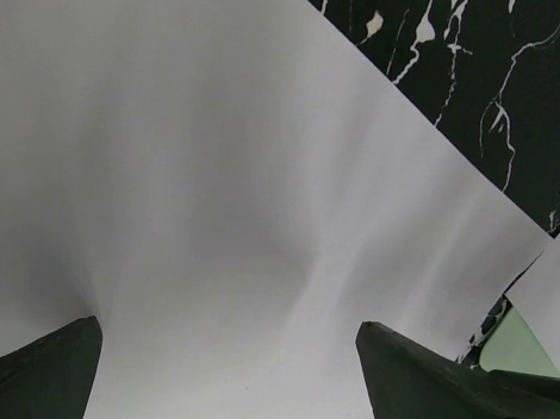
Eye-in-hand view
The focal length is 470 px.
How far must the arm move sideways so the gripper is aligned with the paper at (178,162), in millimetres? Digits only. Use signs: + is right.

-15

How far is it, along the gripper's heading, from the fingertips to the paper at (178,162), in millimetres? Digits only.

35

